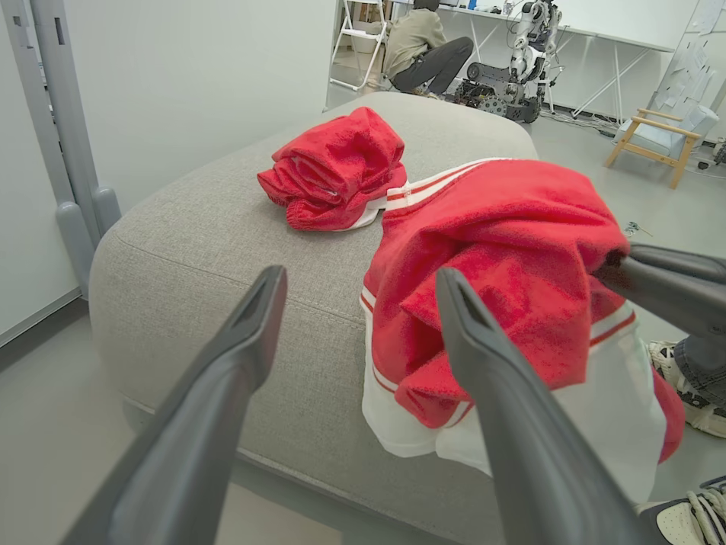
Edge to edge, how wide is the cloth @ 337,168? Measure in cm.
I'd put it at 13.4 centimeters.
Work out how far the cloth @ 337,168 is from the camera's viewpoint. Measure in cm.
That's 33.4 centimeters.
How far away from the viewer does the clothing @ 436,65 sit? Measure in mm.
Roughly 2592 millimeters from the viewpoint.
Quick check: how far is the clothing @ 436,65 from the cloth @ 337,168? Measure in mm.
Roughly 2661 millimeters in a straight line.
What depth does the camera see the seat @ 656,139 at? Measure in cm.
Somewhere near 202.4 centimeters.
